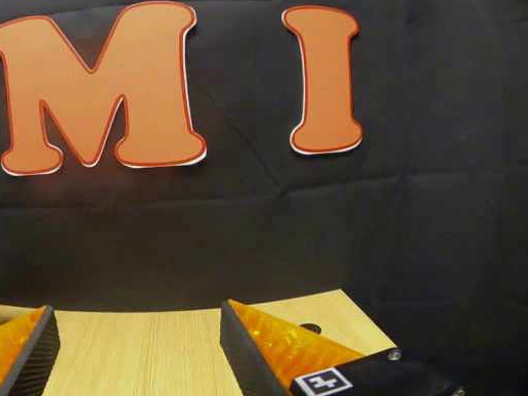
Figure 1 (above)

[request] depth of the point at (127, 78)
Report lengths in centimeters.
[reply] Approx. 45.4cm.
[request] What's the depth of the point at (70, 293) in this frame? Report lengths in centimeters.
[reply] Approx. 56.6cm.
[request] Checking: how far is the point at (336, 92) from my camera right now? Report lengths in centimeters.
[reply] Approx. 58.2cm.
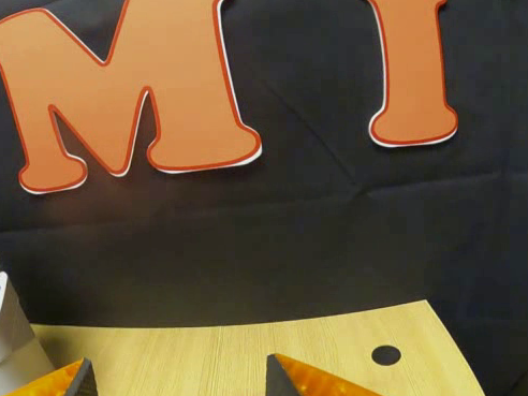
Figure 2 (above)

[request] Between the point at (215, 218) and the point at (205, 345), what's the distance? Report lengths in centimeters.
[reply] Approx. 28.3cm.
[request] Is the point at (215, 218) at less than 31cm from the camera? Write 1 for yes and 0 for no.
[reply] 0
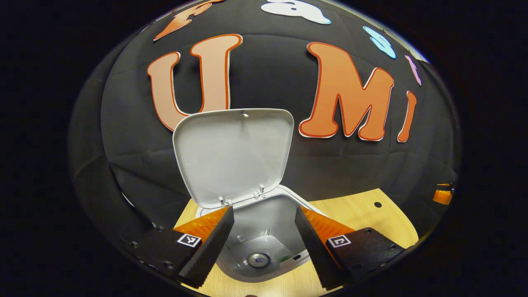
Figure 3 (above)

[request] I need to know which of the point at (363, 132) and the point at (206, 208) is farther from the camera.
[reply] The point at (363, 132).
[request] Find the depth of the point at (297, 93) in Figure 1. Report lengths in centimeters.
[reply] Approx. 56.2cm.
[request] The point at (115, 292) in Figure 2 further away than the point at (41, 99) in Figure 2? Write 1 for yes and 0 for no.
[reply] 1
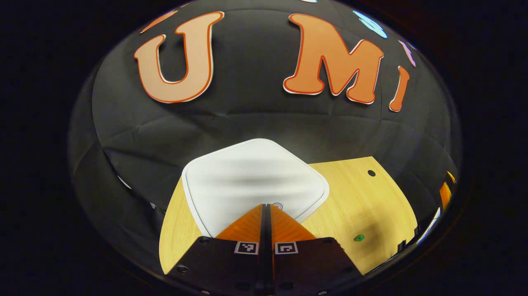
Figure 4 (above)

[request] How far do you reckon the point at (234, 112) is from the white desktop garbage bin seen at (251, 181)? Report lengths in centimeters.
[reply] Approx. 26.8cm.
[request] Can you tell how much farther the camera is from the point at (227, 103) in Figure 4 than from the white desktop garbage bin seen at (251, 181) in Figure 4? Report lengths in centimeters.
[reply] Approx. 13.2cm.
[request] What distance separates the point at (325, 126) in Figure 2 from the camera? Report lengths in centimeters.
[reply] Approx. 45.8cm.
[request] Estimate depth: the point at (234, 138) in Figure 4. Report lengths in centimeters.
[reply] Approx. 48.2cm.
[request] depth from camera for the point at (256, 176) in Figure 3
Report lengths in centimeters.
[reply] Approx. 29.3cm.
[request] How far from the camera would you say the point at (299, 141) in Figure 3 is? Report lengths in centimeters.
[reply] Approx. 38.9cm.
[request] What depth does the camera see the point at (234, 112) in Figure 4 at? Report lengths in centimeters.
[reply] Approx. 39.1cm.
